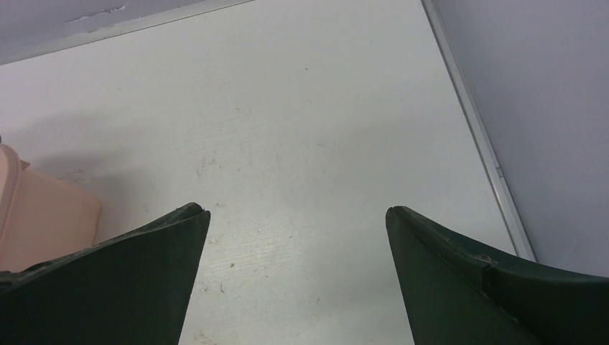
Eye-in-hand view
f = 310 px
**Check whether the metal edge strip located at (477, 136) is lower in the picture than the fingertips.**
No

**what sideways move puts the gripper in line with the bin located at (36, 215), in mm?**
249mm left

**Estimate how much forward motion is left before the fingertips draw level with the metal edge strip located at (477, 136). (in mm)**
Around 190mm

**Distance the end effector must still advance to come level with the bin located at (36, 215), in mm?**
Around 74mm

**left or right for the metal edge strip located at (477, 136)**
Right

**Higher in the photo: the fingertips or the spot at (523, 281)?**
The fingertips

